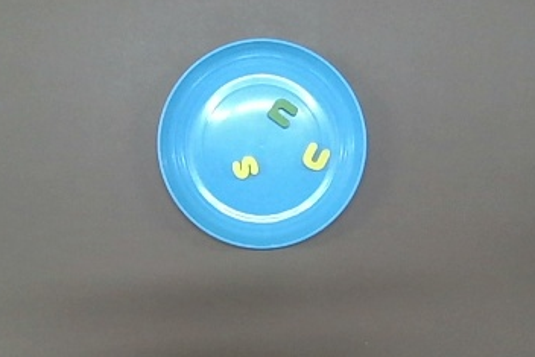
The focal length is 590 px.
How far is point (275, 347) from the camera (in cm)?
60.4
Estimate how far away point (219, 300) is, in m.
0.60
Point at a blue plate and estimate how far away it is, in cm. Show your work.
Pixel: (262, 126)
Edges: (262, 38), (262, 248)
Size in pixels = 248 - 38 = 210 px
True size: about 19.9 cm
Depth = focal length * true size / size in pixels = 590 * 19.9 / 210 = 55.9 cm
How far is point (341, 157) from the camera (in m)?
0.57
